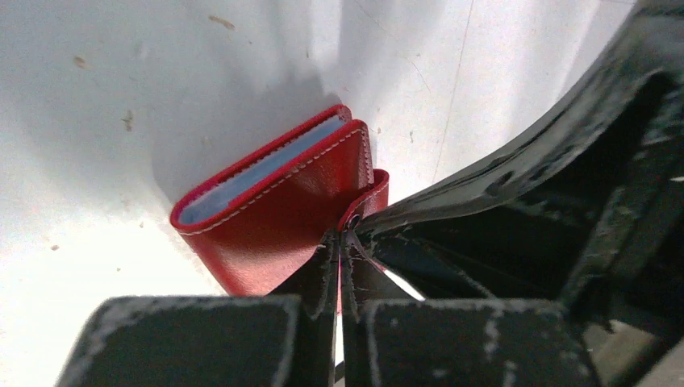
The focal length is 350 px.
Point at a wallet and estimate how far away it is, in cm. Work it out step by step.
Pixel: (252, 219)
Endpoints: (203, 260), (368, 139)
Apparent size = √((368 - 203)² + (260 - 139)²) = 205 px
Actual size ≈ 7.5 cm
Depth = focal length · actual size / apparent size = 350 · 7.5 / 205 = 12.8 cm
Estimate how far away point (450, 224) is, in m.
0.112
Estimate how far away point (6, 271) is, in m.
0.093
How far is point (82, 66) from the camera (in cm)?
8.2
